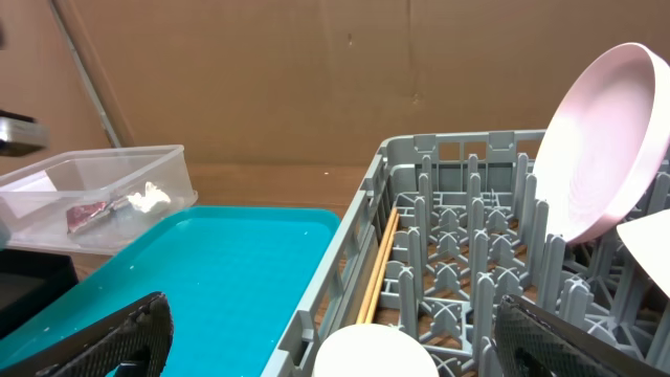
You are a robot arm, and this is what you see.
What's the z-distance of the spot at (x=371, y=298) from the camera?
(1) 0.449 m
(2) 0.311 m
2
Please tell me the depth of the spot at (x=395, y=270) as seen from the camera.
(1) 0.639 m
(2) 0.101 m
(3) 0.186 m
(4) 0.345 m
4
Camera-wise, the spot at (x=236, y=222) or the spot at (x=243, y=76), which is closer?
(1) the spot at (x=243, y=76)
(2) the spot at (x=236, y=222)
2
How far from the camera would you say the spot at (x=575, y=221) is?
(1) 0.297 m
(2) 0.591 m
1
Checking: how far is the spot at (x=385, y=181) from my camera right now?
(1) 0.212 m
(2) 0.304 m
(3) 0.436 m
3
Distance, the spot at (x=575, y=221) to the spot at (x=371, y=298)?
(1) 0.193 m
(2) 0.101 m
1
